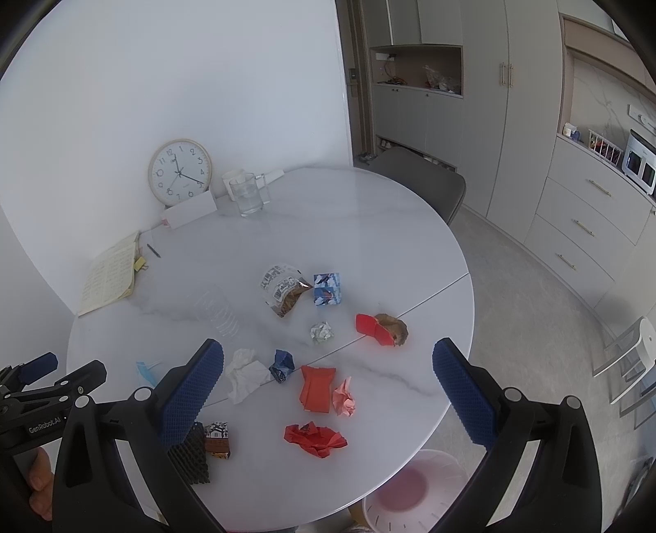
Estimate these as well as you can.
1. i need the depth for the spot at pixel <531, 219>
~135.5 cm.
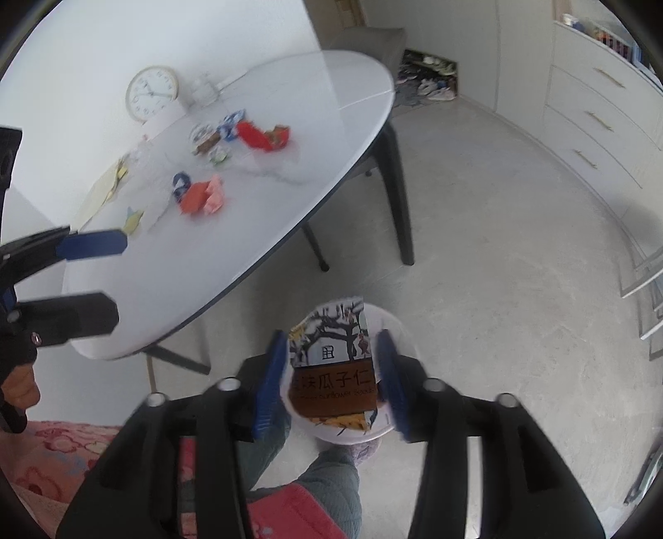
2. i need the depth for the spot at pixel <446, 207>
~110.6 cm.
